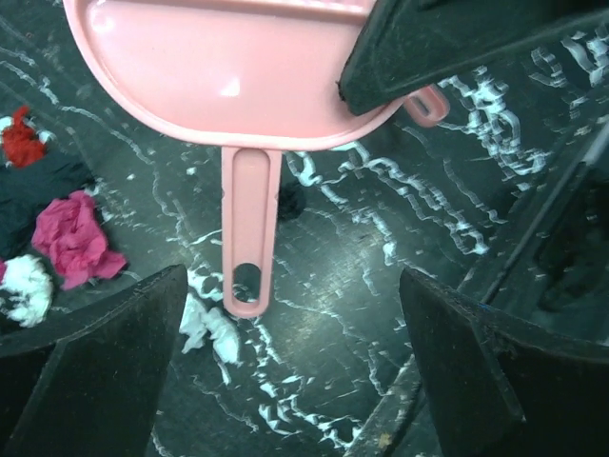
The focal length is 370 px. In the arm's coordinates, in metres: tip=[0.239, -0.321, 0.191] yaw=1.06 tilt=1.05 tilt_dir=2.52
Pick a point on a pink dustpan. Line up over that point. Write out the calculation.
Pink dustpan: at (238, 75)
Spot straight below the gripper: (254, 285)
Offset right in the image ≈ -0.025 m
Offset up in the image ≈ 0.066 m
Image right, in the arm's axes = (cos(yaw), sin(yaw)) = (cos(1.06), sin(1.06)) = (0.489, 0.872)
Image up, in the arm's axes = (-sin(yaw), cos(yaw)) = (-0.872, 0.489)
Move = offset right × image right + offset up × image up = -0.025 × (0.489, 0.872) + 0.066 × (-0.872, 0.489) = (-0.070, 0.010) m
Target = tip + move = (0.239, -0.321) + (-0.070, 0.010) = (0.169, -0.311) m
Distance to move = √((-0.070)² + 0.010²) = 0.071 m
Lined up before the move (within 0.02 m)? 0.071 ≥ 0.02, so no
